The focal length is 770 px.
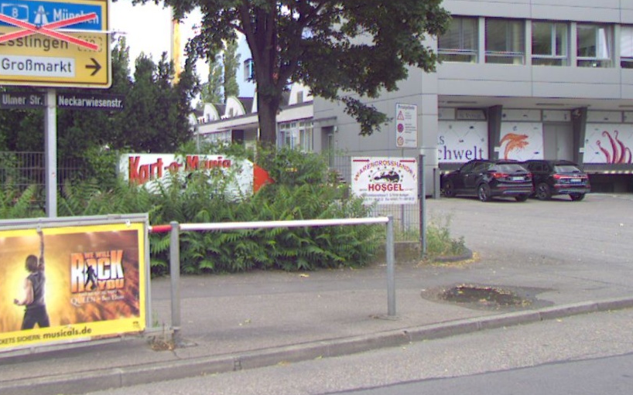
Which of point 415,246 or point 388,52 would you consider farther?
point 388,52

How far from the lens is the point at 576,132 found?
138 feet

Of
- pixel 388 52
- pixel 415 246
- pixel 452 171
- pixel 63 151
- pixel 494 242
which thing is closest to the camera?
pixel 63 151

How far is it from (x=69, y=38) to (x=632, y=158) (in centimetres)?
3961

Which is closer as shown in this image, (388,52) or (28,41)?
(28,41)

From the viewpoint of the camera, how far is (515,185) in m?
33.0

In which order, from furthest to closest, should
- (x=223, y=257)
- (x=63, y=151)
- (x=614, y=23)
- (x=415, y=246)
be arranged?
(x=614, y=23) > (x=415, y=246) > (x=223, y=257) > (x=63, y=151)

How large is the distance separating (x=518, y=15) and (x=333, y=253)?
94.8 ft

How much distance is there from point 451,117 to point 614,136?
9.39 meters

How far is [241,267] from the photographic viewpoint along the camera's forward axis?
1031 cm

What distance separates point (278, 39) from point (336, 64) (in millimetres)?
1143

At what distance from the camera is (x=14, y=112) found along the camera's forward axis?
945cm

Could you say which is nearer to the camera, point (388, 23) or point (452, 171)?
point (388, 23)

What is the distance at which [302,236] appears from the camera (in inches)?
421

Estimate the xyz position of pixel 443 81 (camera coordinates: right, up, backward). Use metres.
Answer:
(5.40, 4.95, -35.37)

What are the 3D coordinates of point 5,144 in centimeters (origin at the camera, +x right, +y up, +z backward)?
(-417, 67, -980)

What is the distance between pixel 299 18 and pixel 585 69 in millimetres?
28049

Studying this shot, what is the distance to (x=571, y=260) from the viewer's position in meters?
13.7

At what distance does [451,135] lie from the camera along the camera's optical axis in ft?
128

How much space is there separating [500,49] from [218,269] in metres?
29.4

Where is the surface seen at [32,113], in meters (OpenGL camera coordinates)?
(-3.76, 1.07, -9.69)

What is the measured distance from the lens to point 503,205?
29.6 m

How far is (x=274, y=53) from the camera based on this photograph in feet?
44.6
